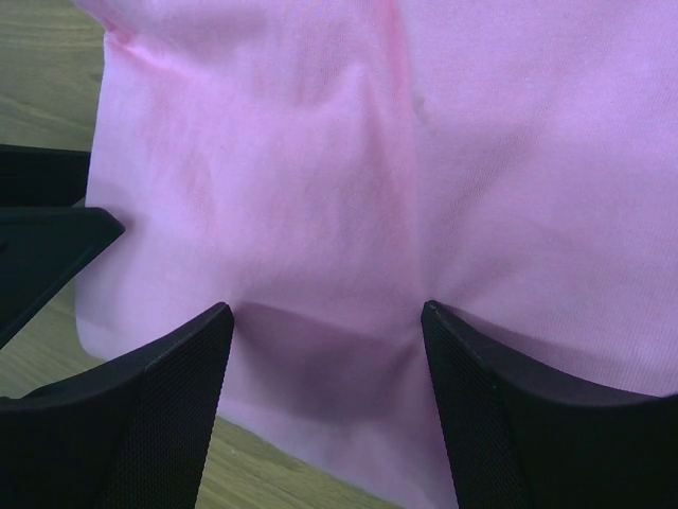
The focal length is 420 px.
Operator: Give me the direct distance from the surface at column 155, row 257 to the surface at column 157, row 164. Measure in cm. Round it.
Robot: 4 cm
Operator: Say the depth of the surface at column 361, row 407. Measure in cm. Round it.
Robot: 16 cm
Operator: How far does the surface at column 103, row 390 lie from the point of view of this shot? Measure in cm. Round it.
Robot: 7 cm
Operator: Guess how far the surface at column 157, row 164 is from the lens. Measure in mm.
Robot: 165 mm
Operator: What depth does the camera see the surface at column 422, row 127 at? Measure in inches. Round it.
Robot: 6 in
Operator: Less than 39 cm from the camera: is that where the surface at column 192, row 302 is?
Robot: yes
